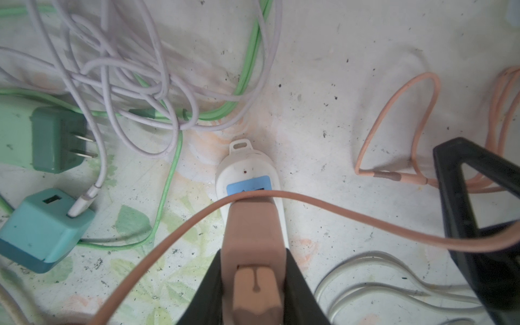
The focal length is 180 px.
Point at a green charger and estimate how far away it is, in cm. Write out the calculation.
Position in the image: (42, 130)
Edges: (38, 170), (51, 105)
Size in pixels = √((51 − 38)² + (170 − 105)²) = 66 px
Real size ≈ 4.2 cm
Depth = focal length × real size / size in pixels = 180 × 4.2 / 66 = 11.5 cm
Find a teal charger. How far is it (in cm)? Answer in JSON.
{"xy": [40, 234], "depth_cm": 13.2}
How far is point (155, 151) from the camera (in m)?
0.155
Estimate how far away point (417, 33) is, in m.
0.155
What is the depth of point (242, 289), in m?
0.060
